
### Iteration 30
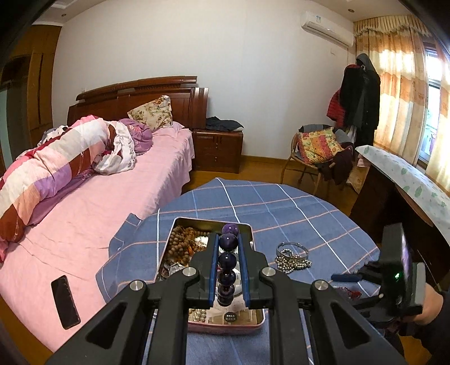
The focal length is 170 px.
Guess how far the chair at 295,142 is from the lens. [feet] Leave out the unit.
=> 5.0
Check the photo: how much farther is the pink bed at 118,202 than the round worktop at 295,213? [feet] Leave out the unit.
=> 0.6
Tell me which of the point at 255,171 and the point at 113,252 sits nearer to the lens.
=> point at 113,252

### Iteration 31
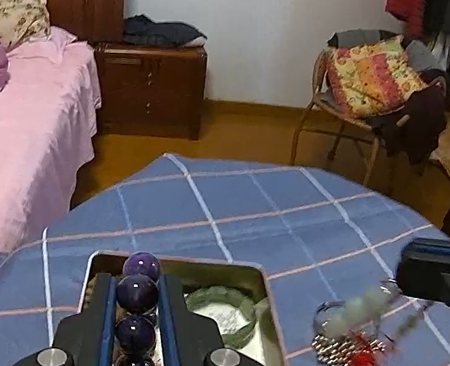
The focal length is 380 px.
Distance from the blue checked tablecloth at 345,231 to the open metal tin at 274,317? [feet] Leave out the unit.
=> 0.7
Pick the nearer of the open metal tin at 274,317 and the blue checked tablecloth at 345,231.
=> open metal tin
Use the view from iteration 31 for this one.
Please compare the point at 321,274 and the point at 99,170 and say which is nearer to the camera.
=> point at 321,274
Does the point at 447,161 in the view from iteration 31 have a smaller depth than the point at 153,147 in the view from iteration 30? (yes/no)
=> No
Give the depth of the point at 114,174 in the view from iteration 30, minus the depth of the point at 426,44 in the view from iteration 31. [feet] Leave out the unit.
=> -3.2
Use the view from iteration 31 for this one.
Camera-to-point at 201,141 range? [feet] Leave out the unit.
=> 6.3
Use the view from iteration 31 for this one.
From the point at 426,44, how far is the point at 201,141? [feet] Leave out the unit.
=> 4.6
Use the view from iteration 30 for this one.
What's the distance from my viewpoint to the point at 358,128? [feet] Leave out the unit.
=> 4.6
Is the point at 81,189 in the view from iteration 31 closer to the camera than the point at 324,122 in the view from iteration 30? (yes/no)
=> Yes
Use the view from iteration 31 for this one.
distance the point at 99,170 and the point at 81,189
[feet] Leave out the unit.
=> 0.5
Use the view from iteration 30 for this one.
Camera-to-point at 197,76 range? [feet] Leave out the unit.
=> 5.5
